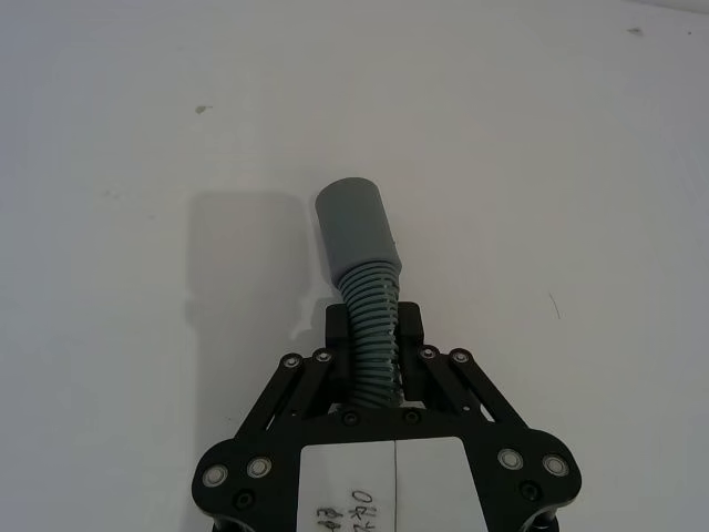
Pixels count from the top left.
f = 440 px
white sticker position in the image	column 382, row 480
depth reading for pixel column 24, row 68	26 cm
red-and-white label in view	no
